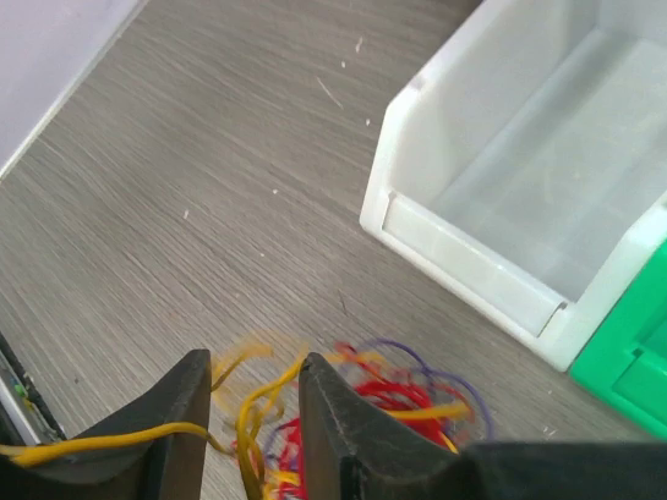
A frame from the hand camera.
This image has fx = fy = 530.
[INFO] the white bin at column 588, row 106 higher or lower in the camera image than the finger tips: higher
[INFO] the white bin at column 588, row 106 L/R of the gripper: right
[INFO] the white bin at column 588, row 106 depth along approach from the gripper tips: 173 mm
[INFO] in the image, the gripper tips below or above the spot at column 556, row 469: above
